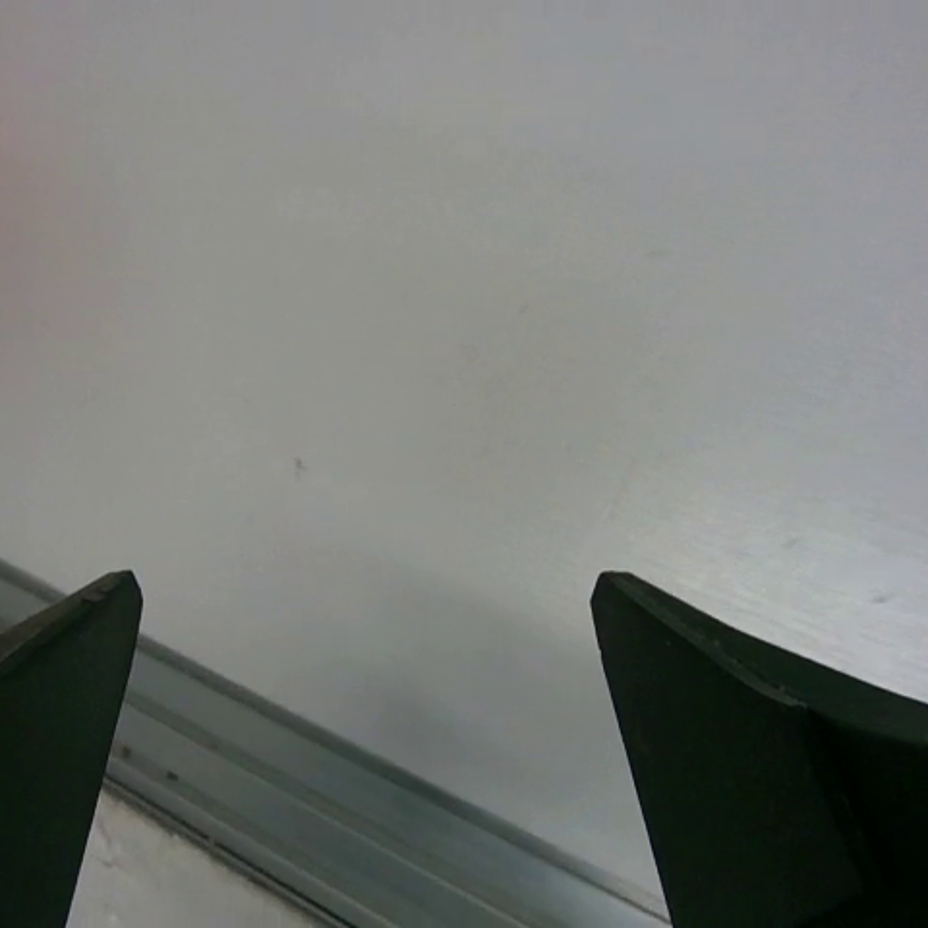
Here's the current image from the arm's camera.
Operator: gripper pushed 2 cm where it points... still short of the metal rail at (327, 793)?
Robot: Yep.
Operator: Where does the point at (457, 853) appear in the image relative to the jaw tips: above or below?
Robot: Below.
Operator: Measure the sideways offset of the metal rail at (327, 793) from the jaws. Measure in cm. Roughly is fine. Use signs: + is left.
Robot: 2
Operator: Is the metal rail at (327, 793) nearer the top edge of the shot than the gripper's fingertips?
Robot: Nope.
